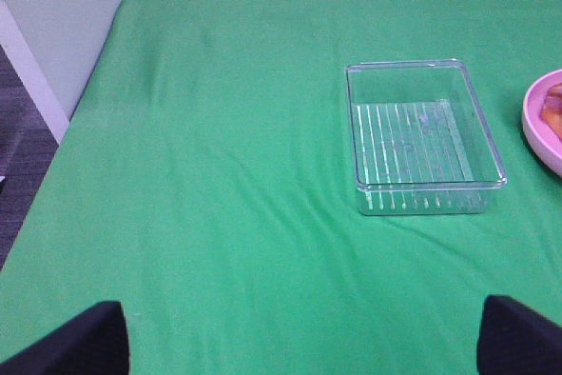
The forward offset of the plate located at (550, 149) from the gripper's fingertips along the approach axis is 0.347 meters.
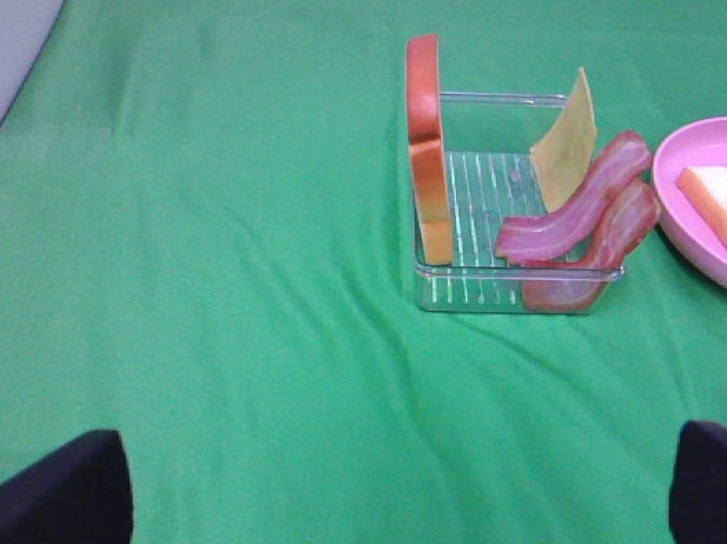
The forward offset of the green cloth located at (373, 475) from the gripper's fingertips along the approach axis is 0.221 meters.
